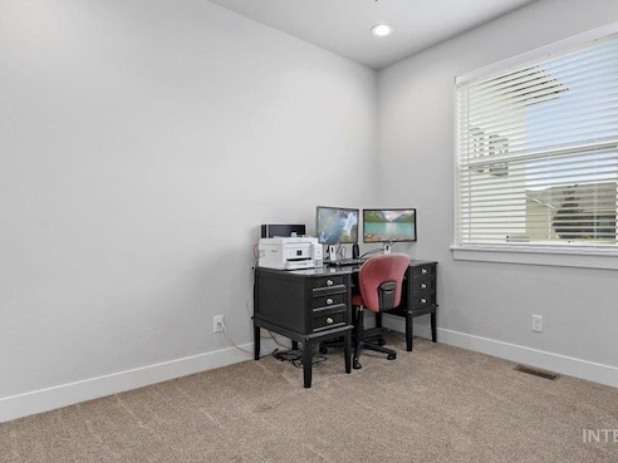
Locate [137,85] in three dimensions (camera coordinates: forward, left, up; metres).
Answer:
(2.76, 1.14, 0.98)

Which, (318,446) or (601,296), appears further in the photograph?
(601,296)

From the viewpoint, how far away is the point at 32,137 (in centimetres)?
240

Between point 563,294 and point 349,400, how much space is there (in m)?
1.74

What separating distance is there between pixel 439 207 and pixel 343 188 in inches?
37.1

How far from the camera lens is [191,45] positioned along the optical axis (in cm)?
298

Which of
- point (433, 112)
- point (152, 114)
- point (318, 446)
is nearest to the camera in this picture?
point (318, 446)

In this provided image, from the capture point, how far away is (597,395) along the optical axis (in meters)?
2.34

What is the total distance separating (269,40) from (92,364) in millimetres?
2773

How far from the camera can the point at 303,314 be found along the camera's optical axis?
106 inches

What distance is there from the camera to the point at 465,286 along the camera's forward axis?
11.1 ft

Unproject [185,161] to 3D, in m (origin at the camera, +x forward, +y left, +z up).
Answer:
(2.95, 0.89, 0.51)

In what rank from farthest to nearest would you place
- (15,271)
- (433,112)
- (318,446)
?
(433,112) → (15,271) → (318,446)

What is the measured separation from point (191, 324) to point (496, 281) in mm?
2446

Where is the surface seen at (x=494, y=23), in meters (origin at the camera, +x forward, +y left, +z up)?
(3.17, -1.52, 1.71)

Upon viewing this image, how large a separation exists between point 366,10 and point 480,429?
9.84ft

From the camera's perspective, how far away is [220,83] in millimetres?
3124

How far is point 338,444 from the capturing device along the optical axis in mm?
1923

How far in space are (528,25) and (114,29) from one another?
296 centimetres

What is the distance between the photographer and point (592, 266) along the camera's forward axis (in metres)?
2.58

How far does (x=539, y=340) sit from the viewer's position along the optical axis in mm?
2878

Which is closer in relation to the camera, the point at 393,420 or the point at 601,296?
the point at 393,420
